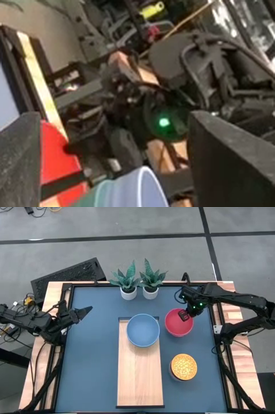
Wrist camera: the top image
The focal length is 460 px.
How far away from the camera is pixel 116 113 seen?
23.83 inches

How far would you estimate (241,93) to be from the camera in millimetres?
563

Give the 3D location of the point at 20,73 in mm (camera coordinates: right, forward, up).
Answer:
(-219, 841, 55)

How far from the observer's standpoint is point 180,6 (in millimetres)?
4197

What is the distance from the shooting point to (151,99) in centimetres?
54.8

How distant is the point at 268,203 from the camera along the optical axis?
7.7 centimetres

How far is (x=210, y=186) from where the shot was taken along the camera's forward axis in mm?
97

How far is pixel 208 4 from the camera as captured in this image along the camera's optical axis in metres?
4.20

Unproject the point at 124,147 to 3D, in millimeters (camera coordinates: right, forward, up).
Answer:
(-17, 550, -50)

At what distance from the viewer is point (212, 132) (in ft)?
0.32

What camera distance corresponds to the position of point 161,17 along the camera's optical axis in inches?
162.21
